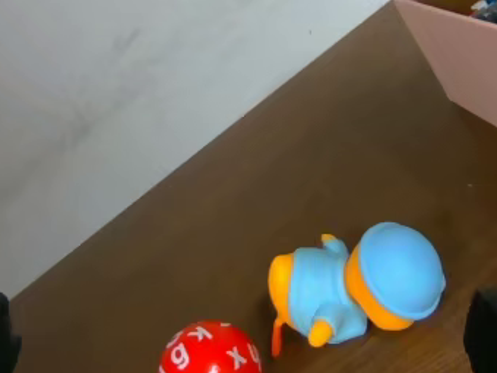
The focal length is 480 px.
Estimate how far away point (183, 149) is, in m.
0.645
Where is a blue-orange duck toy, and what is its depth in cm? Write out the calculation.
Pixel: (336, 290)
Edge pixels: (273, 301), (440, 265)
Size in the image = √((440 − 273)² + (301 − 265)²) = 171 px
True size ≈ 10.1 cm
Distance = focal length × true size / size in the image = 480 × 10.1 / 171 = 28.4 cm
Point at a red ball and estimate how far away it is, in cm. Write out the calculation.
Pixel: (209, 363)
Edge pixels: (160, 365), (260, 365)
Size in the image = 260 − 160 = 100 px
True size ≈ 5.9 cm
Distance = focal length × true size / size in the image = 480 × 5.9 / 100 = 28.3 cm
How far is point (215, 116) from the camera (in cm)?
63.3
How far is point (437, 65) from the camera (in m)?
0.354
